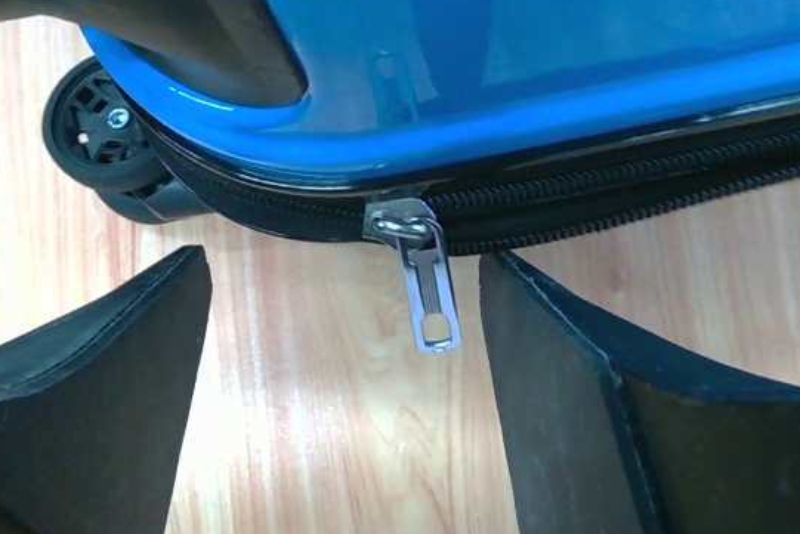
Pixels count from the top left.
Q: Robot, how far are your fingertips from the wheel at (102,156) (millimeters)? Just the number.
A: 112
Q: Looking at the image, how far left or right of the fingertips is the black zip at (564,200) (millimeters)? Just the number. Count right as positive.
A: 51
